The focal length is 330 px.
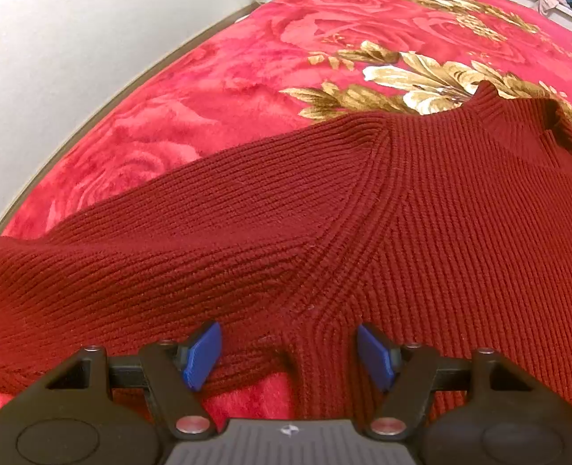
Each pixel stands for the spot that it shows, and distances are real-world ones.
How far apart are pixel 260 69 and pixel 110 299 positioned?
289 mm

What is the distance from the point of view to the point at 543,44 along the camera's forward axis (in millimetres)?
511

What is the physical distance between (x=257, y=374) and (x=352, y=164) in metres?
0.145

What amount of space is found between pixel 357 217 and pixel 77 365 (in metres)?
0.157

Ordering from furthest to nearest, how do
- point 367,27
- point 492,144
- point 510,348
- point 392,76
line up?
1. point 367,27
2. point 392,76
3. point 492,144
4. point 510,348

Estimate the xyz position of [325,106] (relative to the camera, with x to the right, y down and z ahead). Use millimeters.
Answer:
(36, -117, 291)

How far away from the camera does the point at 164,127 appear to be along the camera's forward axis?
0.910 ft

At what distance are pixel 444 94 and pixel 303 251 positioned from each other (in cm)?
27.2

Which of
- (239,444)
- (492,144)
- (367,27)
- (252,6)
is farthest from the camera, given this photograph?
(252,6)

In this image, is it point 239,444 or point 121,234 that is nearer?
point 239,444

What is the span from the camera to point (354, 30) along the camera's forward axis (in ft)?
1.379

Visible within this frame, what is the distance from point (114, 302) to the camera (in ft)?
0.520

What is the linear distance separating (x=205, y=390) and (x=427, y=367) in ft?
0.363

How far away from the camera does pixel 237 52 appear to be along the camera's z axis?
1.233 feet

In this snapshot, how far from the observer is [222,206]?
19.9 centimetres

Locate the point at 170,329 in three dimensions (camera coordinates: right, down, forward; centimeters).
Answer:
(-5.9, 4.9, 15.7)

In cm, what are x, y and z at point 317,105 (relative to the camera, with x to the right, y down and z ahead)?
(2.9, -11.9, 29.2)

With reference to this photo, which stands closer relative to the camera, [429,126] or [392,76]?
[429,126]

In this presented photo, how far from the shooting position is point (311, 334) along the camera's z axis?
0.496ft

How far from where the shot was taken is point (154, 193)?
214mm

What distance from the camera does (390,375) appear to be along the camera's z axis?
0.092 meters

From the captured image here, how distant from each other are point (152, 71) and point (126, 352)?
4.800ft

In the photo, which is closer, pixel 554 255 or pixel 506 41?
pixel 554 255
